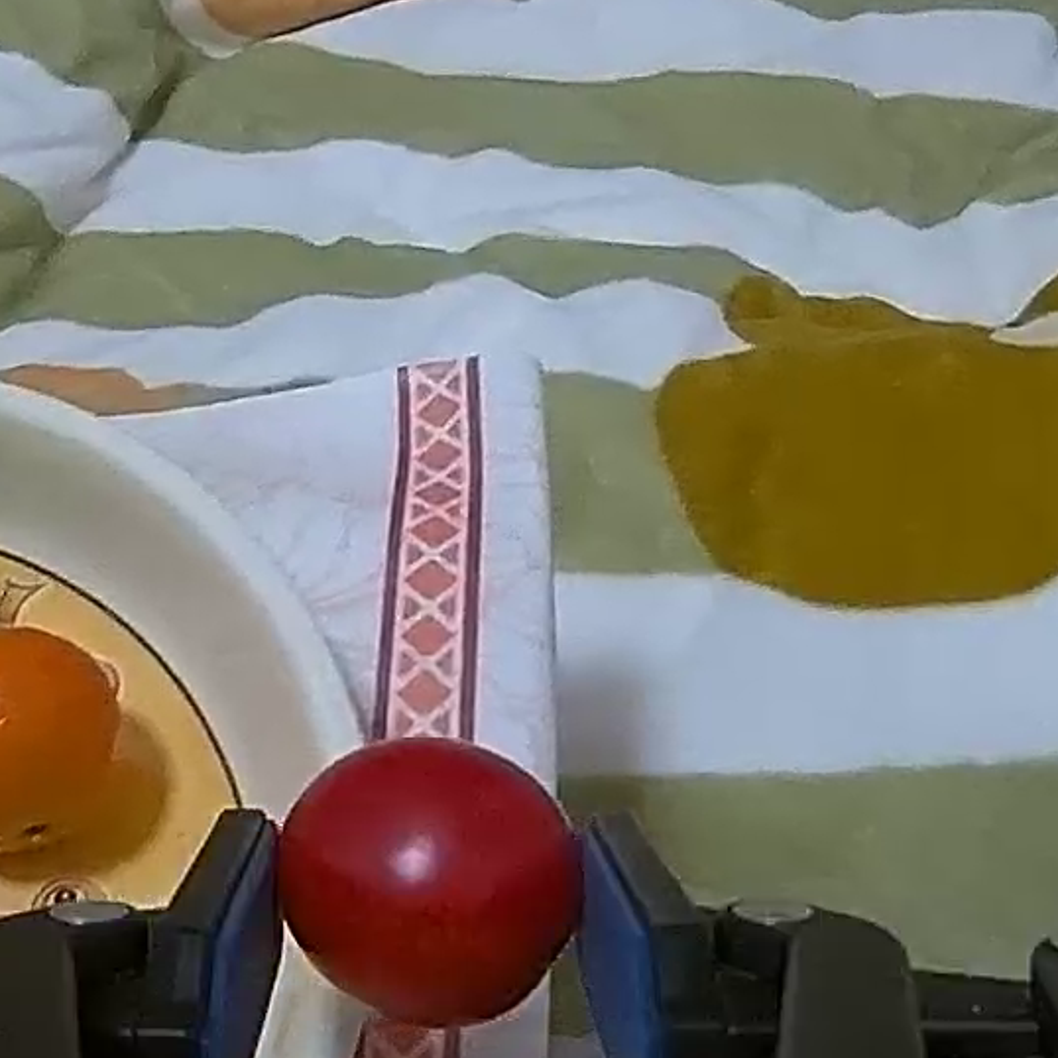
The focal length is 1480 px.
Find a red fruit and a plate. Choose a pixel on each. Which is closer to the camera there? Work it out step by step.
Red fruit: at (429, 880), depth ≈ 13.1 cm
Plate: at (242, 551), depth ≈ 24.2 cm
Comparison: 13.1 < 24.2
Closer: red fruit
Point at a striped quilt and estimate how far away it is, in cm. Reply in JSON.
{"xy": [321, 118], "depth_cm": 67.6}
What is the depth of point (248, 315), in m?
0.57
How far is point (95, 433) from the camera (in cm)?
25.8
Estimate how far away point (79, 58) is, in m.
0.65
